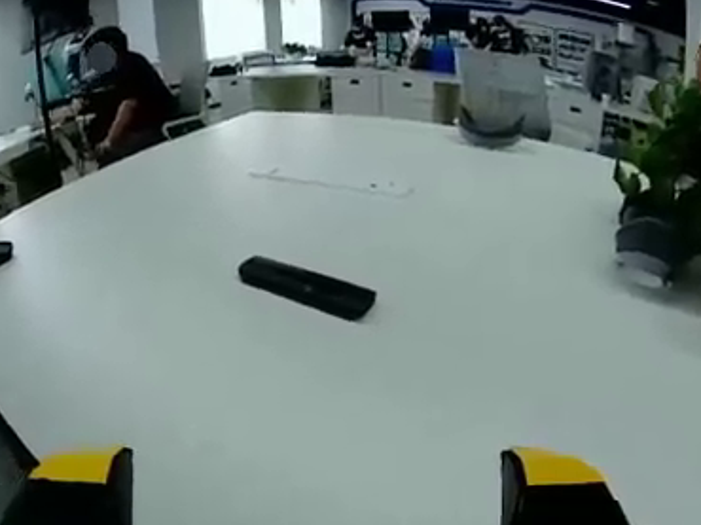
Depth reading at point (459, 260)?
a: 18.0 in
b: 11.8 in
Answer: a
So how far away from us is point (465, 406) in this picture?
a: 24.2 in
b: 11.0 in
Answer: b
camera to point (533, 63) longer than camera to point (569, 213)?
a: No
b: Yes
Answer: b
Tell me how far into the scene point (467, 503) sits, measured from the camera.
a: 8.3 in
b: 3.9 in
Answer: a
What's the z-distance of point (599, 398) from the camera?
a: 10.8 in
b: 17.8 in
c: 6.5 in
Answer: a
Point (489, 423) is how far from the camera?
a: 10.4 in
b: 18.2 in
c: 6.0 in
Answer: a
